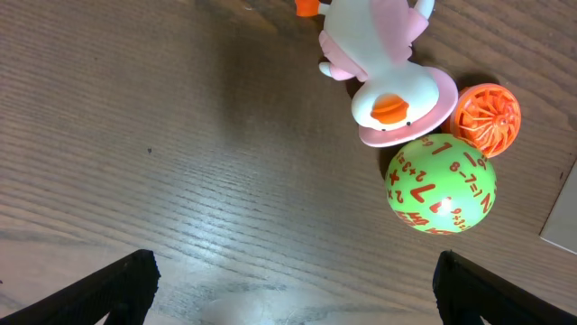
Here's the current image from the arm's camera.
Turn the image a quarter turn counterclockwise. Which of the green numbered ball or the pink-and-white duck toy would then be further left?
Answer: The pink-and-white duck toy
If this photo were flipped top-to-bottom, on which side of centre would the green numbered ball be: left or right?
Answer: Right
